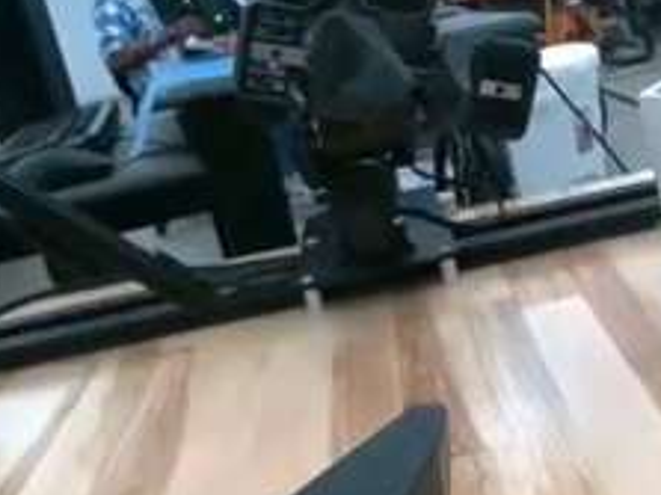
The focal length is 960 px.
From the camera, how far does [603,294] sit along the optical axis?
64.3cm

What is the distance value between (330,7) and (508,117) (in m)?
0.138

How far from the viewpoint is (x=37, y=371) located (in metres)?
0.769

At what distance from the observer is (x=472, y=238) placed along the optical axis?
2.559 ft

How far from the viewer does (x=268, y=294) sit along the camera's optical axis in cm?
77.0

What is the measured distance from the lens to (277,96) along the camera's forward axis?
0.594 metres

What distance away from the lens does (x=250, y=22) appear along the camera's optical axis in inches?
23.32

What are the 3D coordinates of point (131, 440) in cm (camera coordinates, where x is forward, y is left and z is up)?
(60.9, 11.6, -11.7)

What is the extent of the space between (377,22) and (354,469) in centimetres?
56.8

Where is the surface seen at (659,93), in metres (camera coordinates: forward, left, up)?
(0.545, -0.194, 0.091)

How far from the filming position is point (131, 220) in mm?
1168

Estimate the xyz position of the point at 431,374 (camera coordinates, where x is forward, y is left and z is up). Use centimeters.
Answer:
(58.8, -6.4, -7.8)

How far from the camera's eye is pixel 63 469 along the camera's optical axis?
0.591m

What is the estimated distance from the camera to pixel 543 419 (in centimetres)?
49.7
